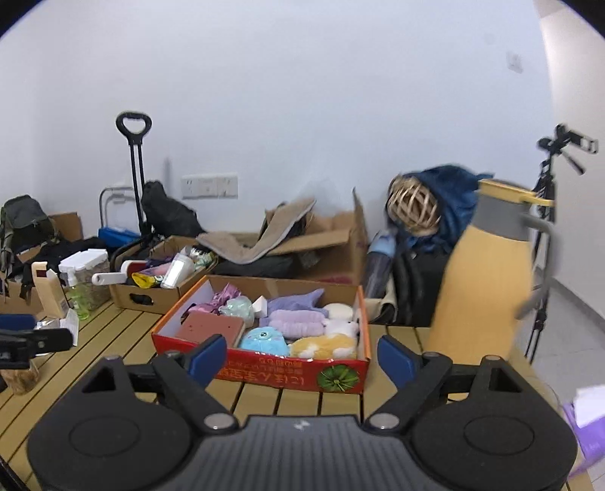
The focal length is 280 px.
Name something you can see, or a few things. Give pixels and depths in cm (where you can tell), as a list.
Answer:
- red cardboard box (280,372): 36.8 cm
- yellow plush (327,346): 39.5 cm
- brown sponge block (214,327)
- blue plush (263,339): 43.5 cm
- tall yellow thermos jug (488,276): 28.6 cm

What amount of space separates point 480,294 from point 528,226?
0.107m

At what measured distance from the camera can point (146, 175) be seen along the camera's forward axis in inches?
41.37

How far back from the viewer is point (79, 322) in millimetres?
498

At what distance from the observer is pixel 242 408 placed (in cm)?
35.2

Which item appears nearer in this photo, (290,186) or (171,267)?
(171,267)

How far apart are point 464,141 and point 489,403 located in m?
1.120

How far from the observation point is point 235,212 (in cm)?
108.2

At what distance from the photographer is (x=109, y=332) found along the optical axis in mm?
479

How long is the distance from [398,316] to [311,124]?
0.745m

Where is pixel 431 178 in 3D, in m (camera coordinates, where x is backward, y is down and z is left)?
(-0.812, -0.308, -0.414)

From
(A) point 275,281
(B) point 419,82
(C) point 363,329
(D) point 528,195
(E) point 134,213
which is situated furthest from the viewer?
(E) point 134,213

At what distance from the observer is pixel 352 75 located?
828 mm

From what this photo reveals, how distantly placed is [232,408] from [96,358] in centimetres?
29.3

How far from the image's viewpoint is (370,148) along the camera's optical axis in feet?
3.042

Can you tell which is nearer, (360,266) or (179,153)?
(360,266)

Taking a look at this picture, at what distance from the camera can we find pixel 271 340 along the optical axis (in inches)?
17.02

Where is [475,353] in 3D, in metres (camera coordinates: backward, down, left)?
(-0.315, 0.108, -0.230)
